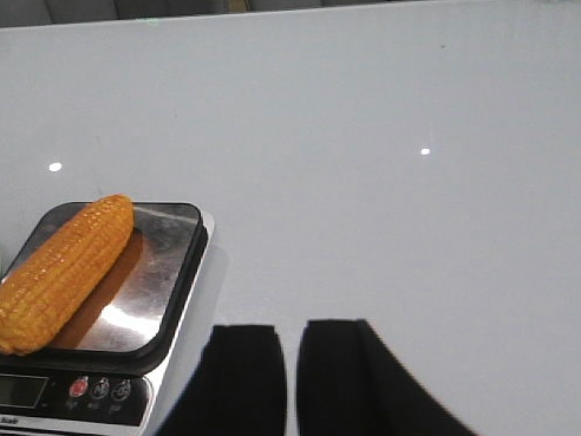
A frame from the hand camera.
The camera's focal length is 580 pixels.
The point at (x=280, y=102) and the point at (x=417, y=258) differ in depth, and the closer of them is the point at (x=417, y=258).
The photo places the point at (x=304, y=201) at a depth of 51.2 cm.
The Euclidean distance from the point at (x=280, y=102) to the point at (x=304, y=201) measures 17.0 cm.
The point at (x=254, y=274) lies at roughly 45.4 cm from the camera.
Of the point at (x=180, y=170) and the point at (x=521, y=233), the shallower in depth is the point at (x=521, y=233).
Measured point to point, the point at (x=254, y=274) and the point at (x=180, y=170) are 16.6 cm apart.
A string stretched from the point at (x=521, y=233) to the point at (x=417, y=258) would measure 8.3 cm.
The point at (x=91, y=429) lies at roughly 34.6 cm from the camera.
